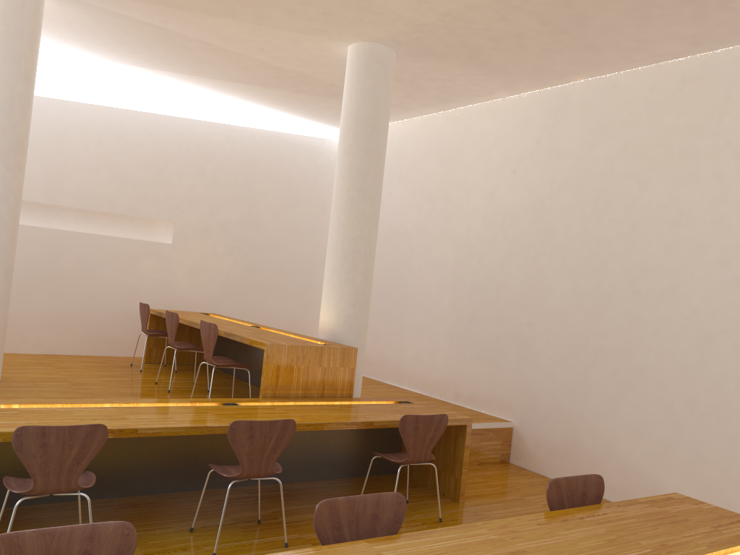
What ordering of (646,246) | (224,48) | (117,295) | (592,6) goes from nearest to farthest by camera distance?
(592,6) → (646,246) → (224,48) → (117,295)

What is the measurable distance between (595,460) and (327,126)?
5.54 m

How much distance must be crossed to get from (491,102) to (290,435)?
174 inches

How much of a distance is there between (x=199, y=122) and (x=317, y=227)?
2068mm

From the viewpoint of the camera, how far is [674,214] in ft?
15.7

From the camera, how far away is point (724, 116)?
454cm

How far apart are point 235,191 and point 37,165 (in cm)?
225

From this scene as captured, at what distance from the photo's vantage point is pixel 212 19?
5.43 m

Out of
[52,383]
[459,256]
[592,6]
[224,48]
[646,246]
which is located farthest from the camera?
[459,256]

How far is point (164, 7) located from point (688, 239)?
178 inches

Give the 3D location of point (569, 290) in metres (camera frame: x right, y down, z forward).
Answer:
(1.72, 0.11, 5.51)

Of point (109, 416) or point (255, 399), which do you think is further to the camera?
point (255, 399)

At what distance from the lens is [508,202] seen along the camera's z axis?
20.4 ft

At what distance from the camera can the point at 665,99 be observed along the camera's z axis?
4938 millimetres

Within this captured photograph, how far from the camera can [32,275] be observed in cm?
695

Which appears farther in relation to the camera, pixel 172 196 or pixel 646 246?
pixel 172 196

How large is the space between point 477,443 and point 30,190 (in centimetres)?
534

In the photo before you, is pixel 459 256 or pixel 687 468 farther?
pixel 459 256

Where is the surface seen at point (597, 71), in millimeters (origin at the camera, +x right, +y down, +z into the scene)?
(1908, -1726, 5381)

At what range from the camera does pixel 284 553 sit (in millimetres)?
1947

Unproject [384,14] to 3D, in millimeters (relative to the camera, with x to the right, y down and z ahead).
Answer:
(109, -2025, 4940)

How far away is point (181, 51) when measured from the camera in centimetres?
635

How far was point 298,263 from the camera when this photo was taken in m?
8.71
